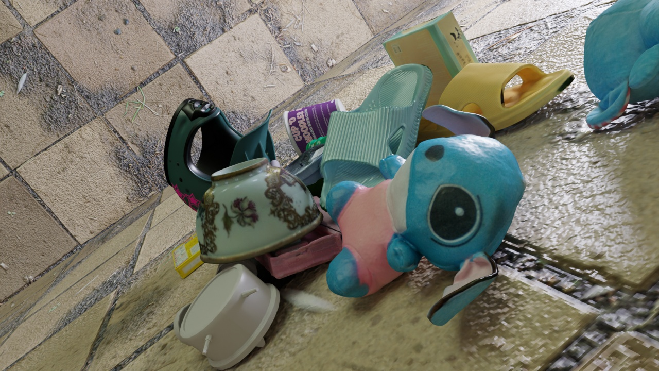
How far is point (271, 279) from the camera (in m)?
0.627
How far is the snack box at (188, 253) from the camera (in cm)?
93.3
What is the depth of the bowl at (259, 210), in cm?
58.4
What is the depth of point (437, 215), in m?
0.361
